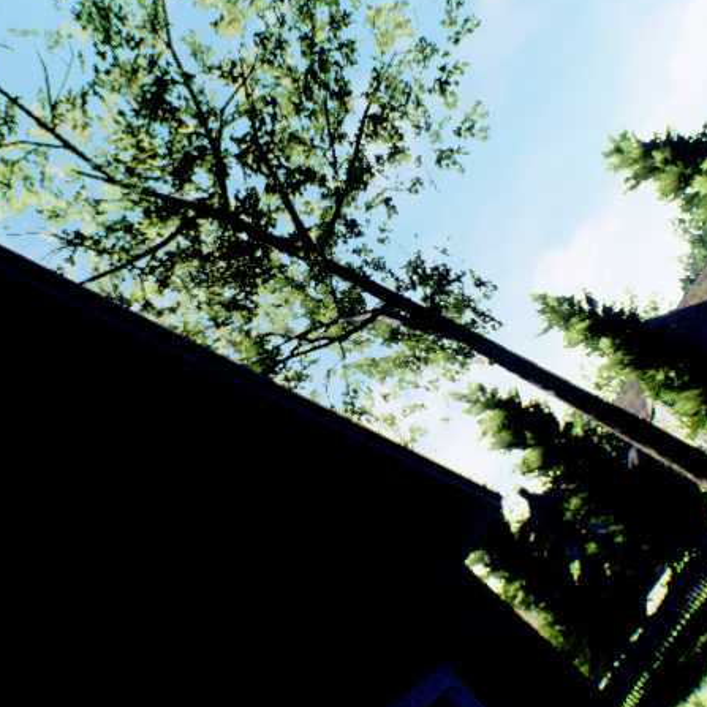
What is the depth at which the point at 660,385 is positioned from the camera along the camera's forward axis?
2402cm

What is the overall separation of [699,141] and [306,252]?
2311 centimetres

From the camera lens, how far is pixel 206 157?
1380 cm

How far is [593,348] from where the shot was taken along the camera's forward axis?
2623 centimetres

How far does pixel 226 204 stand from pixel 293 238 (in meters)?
2.47

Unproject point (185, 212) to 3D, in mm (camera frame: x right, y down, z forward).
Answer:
(-4321, -3645, 12455)

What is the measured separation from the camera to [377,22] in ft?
53.8

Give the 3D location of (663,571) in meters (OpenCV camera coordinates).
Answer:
(23.33, 16.22, 41.18)

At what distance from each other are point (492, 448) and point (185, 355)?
23796 mm

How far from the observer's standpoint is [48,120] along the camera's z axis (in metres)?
13.9

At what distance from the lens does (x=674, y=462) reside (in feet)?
37.6

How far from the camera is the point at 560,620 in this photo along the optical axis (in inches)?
905

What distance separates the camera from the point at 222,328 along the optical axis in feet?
61.8

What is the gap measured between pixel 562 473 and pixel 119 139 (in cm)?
2143

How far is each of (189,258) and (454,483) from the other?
1260cm

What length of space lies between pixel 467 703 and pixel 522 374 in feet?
35.4

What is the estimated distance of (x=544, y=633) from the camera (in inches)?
932

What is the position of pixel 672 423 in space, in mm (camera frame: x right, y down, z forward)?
(29868, 6175, 49761)
